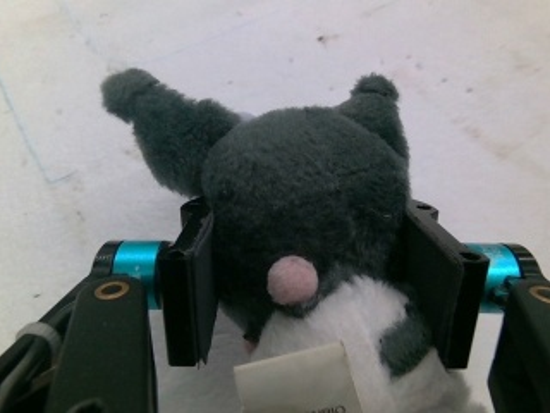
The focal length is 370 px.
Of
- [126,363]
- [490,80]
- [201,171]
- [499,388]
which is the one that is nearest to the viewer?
[126,363]

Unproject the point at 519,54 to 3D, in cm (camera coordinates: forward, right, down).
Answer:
(22.0, 14.4, -8.9)

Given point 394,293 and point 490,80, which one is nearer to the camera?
point 394,293

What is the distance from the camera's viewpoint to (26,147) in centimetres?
17.6

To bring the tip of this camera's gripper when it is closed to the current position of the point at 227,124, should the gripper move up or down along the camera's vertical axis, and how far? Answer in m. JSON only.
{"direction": "up", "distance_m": 0.028}

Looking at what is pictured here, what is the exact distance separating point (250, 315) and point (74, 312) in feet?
0.120

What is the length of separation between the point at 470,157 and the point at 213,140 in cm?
13.6

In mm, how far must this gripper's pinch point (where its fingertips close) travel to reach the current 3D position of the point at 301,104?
101

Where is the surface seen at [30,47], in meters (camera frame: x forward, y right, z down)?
(0.217, -0.145, -0.094)

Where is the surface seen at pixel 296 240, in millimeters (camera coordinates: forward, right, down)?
(77, 4, 7)

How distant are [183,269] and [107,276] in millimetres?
19

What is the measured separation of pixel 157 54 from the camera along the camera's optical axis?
215 millimetres

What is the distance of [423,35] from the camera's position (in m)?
0.228

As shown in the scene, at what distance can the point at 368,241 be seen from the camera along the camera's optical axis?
81mm

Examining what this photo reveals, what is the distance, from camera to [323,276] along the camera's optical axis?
0.078m

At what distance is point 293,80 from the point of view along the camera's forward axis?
204 millimetres

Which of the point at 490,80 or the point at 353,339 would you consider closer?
the point at 353,339

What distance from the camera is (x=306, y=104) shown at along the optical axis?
0.638 ft

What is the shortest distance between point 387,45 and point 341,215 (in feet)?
0.596

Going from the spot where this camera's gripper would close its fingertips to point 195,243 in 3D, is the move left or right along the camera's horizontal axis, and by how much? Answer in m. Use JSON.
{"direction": "left", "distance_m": 0.023}

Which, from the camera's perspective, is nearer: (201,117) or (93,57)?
(201,117)

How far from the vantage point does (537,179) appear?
171mm

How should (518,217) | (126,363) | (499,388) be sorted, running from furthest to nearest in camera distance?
(518,217) → (499,388) → (126,363)

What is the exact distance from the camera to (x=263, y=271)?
79mm

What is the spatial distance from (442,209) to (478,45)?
12.6 centimetres

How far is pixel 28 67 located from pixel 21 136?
54 mm

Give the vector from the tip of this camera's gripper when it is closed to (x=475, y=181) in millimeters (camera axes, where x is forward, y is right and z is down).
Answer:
(56, 83, -19)
